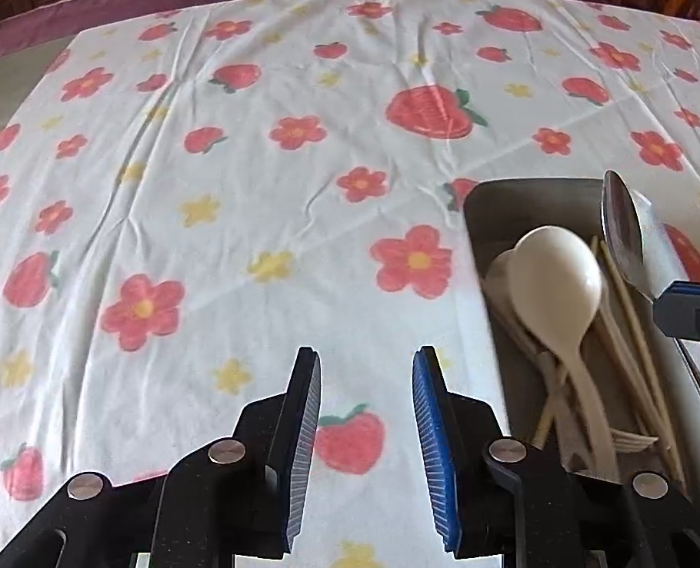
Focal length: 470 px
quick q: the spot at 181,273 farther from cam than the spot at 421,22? nope
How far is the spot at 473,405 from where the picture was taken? 0.098 m
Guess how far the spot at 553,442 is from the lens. 0.201 m
